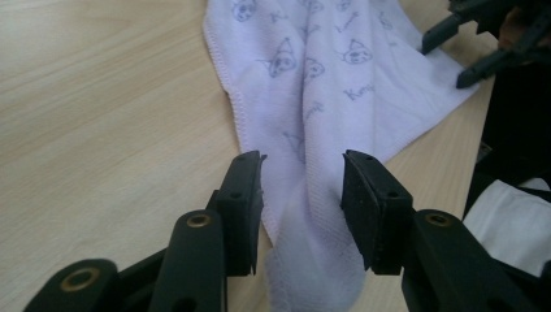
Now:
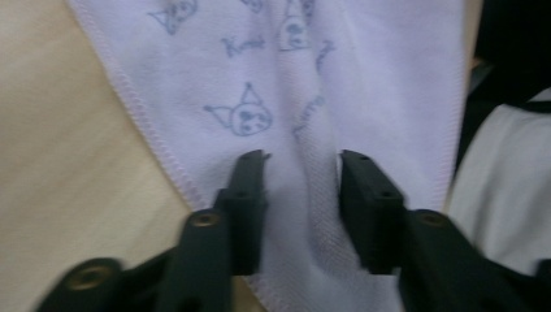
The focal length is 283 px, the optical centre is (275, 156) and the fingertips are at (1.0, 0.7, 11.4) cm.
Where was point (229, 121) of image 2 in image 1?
[297, 147]
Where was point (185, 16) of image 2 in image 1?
[286, 68]
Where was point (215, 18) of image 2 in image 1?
[302, 72]
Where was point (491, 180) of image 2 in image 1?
[487, 238]
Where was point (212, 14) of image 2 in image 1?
[301, 69]
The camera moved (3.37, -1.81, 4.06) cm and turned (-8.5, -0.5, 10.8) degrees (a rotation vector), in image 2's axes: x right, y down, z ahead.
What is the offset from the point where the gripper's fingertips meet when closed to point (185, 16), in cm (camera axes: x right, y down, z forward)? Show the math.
Same point in image 1: (286, 68)
Lens distortion: small
Without the rotation = (286, 68) rotated by (8.5, 0.5, -10.8) degrees = (267, 19)
Disparity in x = 267 - 185 = 82 px
Pixels from centre = 267 - 275 = -8 px
Depth = (focal length · move right - pixels from centre · move ahead) / disparity = (283 · 3.37 - (-8) · 4.06) / 82 = (953.71 - (-32.48)) / 82 = 986.19 / 82 = 12.0 cm
Right of the camera = (x - centre x) · depth / focal length = (185 - 275) · 12.0 / 283 = -3.8 cm
Down from the camera = (y - centre y) · depth / focal length = (16 - 156) · 12.0 / 283 = -5.9 cm
Offset = (right, down, depth) - fingertips = (-3.8, -5.9, 12.0) - (1.0, 0.7, 11.4) = (-4.8, -6.6, 0.6) cm
Would the fingertips close on that exact spot? no
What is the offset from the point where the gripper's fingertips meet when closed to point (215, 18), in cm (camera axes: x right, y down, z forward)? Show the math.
Same point in image 1: (302, 72)
Lens distortion: small
Without the rotation = (302, 72) rotated by (8.5, 0.5, -10.8) degrees = (285, 20)
Disparity in x = 285 - 215 = 70 px
Pixels from centre = 285 - 275 = 10 px
Depth = (focal length · move right - pixels from centre · move ahead) / disparity = (283 · 3.37 - 10 · 4.06) / 70 = (953.71 - 40.6) / 70 = 913.11 / 70 = 13.0 cm
Right of the camera = (x - centre x) · depth / focal length = (215 - 275) · 13.0 / 283 = -2.8 cm
Down from the camera = (y - centre y) · depth / focal length = (18 - 156) · 13.0 / 283 = -6.3 cm
Offset = (right, down, depth) - fingertips = (-2.8, -6.3, 13.0) - (1.0, 0.7, 11.4) = (-3.8, -7.0, 1.6) cm
Would the fingertips close on that exact spot? no
